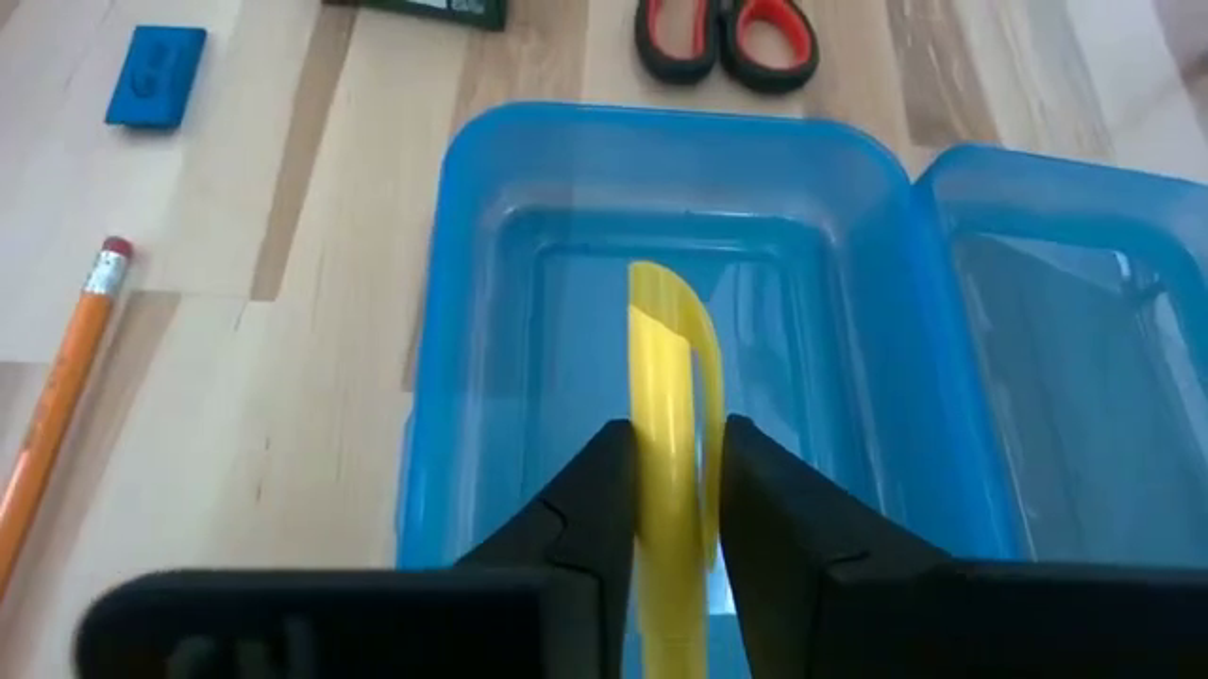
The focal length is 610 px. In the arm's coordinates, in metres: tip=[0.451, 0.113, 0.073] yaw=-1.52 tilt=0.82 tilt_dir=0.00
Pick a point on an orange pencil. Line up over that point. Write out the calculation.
Orange pencil: pixel (95, 308)
Going straight down, the gripper lands at: (671, 443)
Error right in the picture ≈ -0.162 m
Error up in the picture ≈ 0.056 m
Picture right, in the arm's axes = (cos(yaw), sin(yaw)) = (cos(-1.52), sin(-1.52)) = (0.051, -0.999)
Picture up, in the arm's axes = (-sin(yaw), cos(yaw)) = (0.999, 0.051)
Move = error right * picture right + error up * picture up = -0.162 * (0.051, -0.999) + 0.056 * (0.999, 0.051) = (0.048, 0.165) m
Goal = tip + move = (0.451, 0.113) + (0.048, 0.165) = (0.499, 0.278) m
Distance to move = sqrt(0.048^2 + 0.165^2) = 0.172 m
Already lined up (within 0.02 m)? 0.172 >= 0.02, so no
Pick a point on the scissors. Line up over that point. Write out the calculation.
Scissors: pixel (672, 66)
Going straight down, the gripper lands at: (671, 443)
Error right in the picture ≈ 0.017 m
Error up in the picture ≈ 0.167 m
Picture right, in the arm's axes = (cos(yaw), sin(yaw)) = (cos(-1.52), sin(-1.52)) = (0.051, -0.999)
Picture up, in the arm's axes = (-sin(yaw), cos(yaw)) = (0.999, 0.051)
Move = error right * picture right + error up * picture up = 0.017 * (0.051, -0.999) + 0.167 * (0.999, 0.051) = (0.168, -0.008) m
Goal = tip + move = (0.451, 0.113) + (0.168, -0.008) = (0.619, 0.105) m
Distance to move = sqrt(0.168^2 + (-0.008)^2) = 0.168 m
Already lined up (within 0.02 m)? 0.168 >= 0.02, so no
